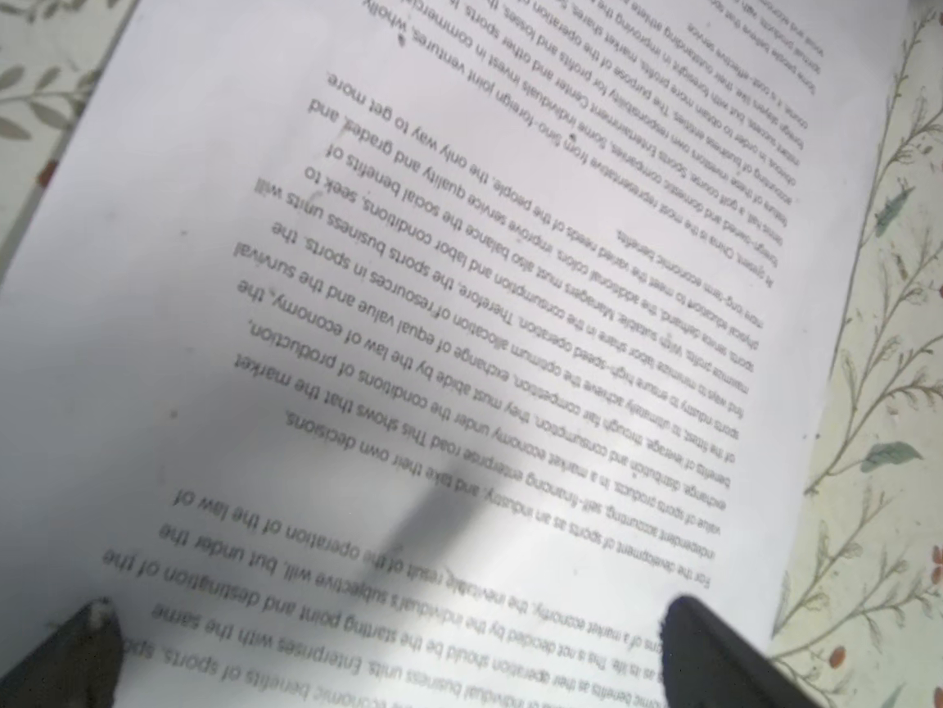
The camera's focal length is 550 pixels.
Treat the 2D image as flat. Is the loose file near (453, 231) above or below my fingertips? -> above
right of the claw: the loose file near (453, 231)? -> yes
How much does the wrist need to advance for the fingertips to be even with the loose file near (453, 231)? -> 0.060 meters
